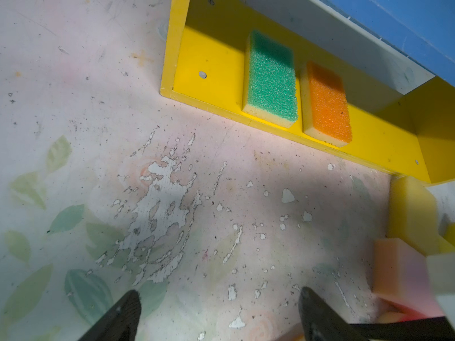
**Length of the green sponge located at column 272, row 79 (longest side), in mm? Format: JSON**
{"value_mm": 115}

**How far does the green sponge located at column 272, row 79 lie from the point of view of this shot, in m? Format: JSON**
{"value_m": 0.243}

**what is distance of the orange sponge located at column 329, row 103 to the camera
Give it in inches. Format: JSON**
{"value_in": 10.8}

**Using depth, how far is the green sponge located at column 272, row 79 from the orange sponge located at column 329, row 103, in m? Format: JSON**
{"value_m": 0.097}

